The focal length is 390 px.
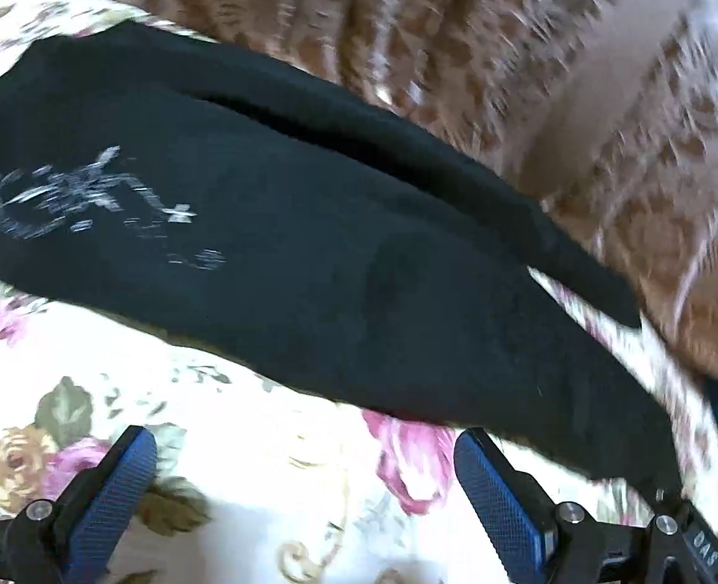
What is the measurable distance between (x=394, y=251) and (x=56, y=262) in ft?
0.618

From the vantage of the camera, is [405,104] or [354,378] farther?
[405,104]

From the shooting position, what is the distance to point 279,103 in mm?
265

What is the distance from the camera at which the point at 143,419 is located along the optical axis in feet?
0.376

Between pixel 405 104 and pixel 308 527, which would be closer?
pixel 308 527

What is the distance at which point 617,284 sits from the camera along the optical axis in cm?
53.8

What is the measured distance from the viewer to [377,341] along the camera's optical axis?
19.1 cm

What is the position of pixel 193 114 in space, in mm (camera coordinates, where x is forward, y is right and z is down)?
(225, -108, -124)

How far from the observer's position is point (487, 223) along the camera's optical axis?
1.164 feet

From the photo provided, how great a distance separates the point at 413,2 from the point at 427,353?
41.7cm

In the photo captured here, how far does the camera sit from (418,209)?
28.6cm

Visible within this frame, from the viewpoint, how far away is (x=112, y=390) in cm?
11.5

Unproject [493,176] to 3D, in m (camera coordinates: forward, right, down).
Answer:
(0.423, 0.162, -0.137)

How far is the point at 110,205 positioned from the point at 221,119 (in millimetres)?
114

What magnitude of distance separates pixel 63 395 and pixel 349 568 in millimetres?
125

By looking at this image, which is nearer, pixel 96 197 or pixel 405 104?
pixel 96 197

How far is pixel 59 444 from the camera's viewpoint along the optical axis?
92mm

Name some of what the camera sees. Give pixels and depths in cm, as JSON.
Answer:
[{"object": "floral sheet", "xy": [245, 509], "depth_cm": 11.5}]
